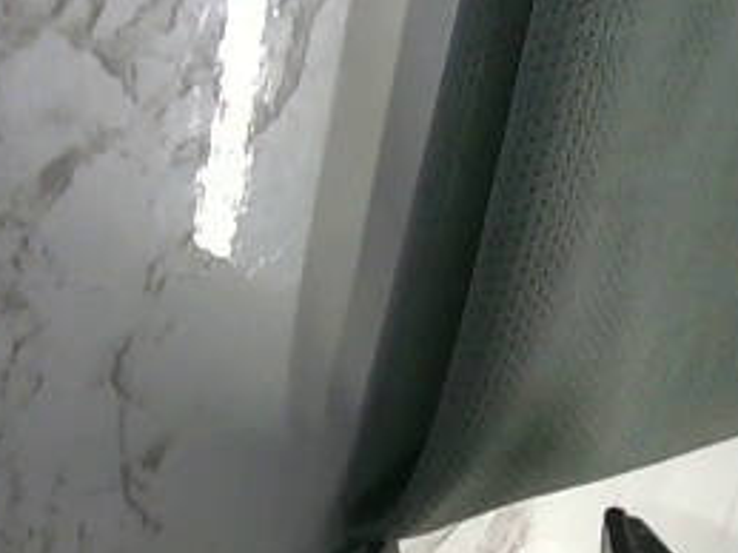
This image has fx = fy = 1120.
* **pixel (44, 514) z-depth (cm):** 11
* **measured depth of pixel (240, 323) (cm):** 12
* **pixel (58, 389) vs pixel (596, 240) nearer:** pixel (58, 389)
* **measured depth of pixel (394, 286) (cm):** 13
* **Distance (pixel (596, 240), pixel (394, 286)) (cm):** 3
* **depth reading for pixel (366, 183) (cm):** 12
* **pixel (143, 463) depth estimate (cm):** 12
